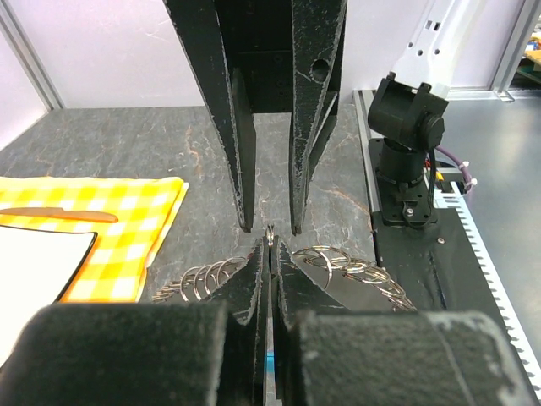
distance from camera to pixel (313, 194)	0.492 metres
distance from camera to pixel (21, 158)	0.626 metres
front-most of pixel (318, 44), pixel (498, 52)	pixel (318, 44)
